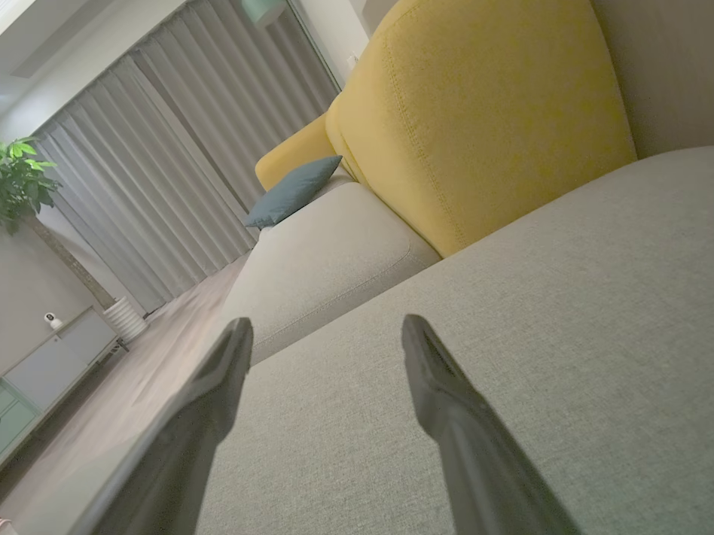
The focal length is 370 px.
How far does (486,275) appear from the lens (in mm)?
390

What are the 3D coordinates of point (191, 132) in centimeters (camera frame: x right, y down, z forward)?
(-158.8, -130.2, 353.5)

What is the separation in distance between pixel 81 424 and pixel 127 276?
225.2cm

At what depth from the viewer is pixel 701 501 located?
158 mm

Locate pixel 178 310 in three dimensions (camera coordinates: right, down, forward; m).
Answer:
(-1.654, 0.395, 3.276)

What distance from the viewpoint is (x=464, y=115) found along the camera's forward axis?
0.541 m

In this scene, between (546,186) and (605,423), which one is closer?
(605,423)

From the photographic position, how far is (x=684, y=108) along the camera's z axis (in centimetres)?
50.4

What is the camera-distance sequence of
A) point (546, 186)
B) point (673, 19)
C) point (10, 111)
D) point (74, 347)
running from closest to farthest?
point (673, 19), point (546, 186), point (74, 347), point (10, 111)

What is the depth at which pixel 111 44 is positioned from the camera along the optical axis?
319.1cm

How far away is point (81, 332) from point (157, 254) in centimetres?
138.2

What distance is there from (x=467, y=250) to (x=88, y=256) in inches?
166.34

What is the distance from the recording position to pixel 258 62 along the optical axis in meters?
3.427

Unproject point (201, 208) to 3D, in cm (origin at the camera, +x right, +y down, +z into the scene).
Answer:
(-159.2, -60.9, 372.9)

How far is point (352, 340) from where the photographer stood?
413 mm

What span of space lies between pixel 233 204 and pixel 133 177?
1012 millimetres

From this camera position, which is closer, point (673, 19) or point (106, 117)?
point (673, 19)

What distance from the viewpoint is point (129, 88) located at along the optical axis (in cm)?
335.2

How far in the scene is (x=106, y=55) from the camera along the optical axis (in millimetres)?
3208

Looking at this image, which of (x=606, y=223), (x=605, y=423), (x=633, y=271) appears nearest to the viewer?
(x=605, y=423)

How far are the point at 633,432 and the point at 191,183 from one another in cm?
400.3

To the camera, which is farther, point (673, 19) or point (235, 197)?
point (235, 197)

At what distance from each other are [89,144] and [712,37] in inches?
171.39
